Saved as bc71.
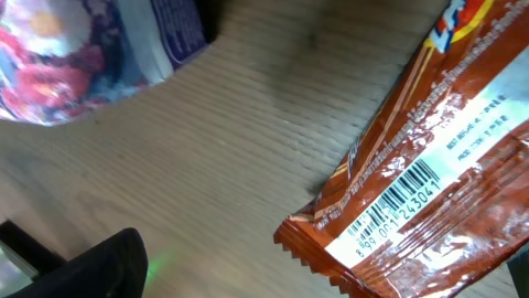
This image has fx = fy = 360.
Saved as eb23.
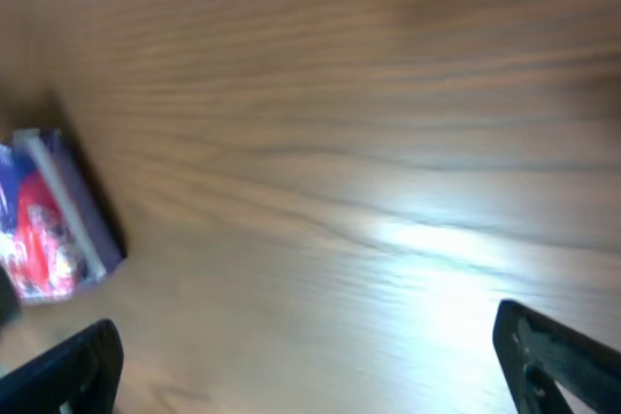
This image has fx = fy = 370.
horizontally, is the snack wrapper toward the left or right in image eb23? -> left
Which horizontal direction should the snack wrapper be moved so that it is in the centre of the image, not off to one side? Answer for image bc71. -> left
